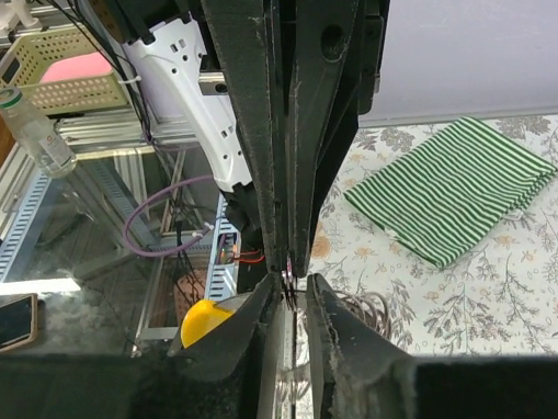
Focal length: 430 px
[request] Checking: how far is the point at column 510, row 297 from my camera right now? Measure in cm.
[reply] 54.6
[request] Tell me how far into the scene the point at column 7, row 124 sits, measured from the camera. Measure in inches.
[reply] 29.3
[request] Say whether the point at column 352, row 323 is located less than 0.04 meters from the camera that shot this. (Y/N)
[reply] N.
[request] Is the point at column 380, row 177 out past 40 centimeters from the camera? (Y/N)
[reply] Y.
